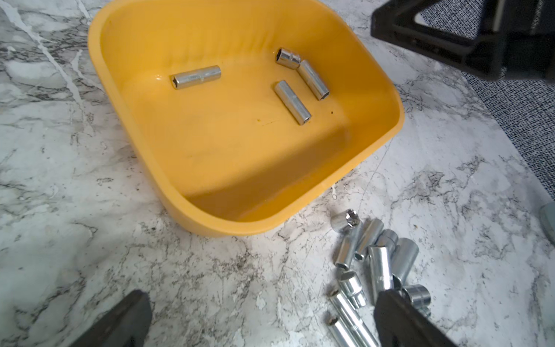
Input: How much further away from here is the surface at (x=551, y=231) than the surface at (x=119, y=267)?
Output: 26.6 centimeters
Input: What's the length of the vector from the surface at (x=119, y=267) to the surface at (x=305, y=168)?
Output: 16.1 centimeters
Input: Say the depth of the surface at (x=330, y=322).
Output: 19.2 centimeters
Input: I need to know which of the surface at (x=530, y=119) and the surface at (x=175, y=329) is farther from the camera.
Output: The surface at (x=530, y=119)
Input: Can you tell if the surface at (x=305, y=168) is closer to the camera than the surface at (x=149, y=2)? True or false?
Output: False
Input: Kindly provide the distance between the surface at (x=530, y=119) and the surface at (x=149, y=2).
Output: 67.8 centimeters
